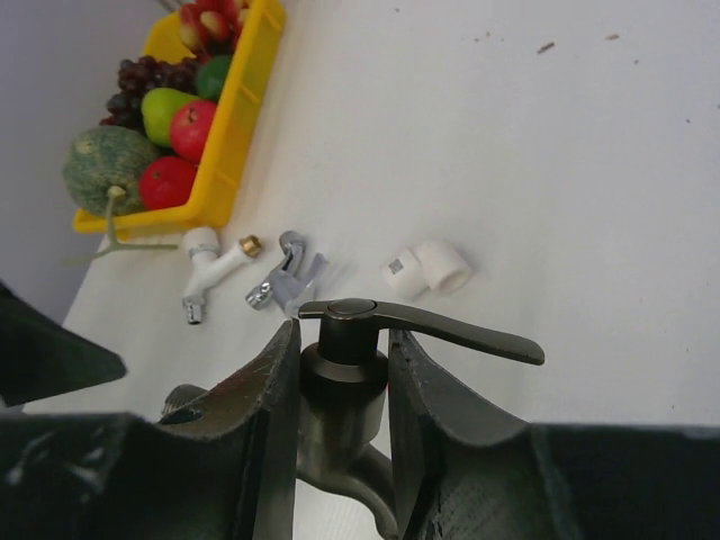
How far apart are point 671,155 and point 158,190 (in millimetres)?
490

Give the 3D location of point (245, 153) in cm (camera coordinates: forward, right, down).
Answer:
(54.7, -14.2, -14.9)

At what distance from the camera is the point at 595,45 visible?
0.367 m

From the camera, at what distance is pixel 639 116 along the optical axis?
32.7 cm

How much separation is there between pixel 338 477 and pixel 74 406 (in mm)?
540

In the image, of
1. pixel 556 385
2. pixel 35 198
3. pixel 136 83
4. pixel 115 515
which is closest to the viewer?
pixel 115 515

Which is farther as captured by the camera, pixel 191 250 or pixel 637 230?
pixel 191 250

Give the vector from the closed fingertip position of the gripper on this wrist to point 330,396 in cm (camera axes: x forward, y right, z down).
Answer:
(-1.9, -0.5, 1.6)

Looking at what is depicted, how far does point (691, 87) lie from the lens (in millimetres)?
316

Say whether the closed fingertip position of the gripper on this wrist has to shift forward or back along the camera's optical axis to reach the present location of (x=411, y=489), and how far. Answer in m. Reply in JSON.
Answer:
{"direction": "back", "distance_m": 0.077}

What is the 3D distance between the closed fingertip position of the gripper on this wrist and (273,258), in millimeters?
327

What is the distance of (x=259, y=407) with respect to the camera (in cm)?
7.9

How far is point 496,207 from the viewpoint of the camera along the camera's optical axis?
0.358 m

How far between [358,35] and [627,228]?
39.1 centimetres

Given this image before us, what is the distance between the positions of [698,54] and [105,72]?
0.770 m

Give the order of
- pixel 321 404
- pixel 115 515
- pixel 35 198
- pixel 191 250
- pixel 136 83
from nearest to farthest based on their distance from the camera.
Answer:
pixel 115 515 < pixel 321 404 < pixel 191 250 < pixel 136 83 < pixel 35 198

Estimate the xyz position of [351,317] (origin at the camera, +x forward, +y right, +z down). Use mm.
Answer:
(129, -2, 13)

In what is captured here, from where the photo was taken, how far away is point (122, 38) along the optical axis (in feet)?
2.326

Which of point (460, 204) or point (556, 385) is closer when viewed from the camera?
point (556, 385)

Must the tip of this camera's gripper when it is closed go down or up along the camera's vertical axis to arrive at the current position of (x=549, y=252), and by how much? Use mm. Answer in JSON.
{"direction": "up", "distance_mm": 36}

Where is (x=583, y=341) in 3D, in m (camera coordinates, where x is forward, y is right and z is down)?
(0.292, 0.149, 0.045)

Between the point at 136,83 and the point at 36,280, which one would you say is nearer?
the point at 136,83

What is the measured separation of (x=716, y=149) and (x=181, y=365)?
50.3cm

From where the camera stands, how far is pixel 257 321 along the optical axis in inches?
17.44

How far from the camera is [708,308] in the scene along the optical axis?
0.868 ft

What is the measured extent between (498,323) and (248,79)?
1.414ft

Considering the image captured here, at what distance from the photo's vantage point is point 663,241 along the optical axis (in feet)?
0.950
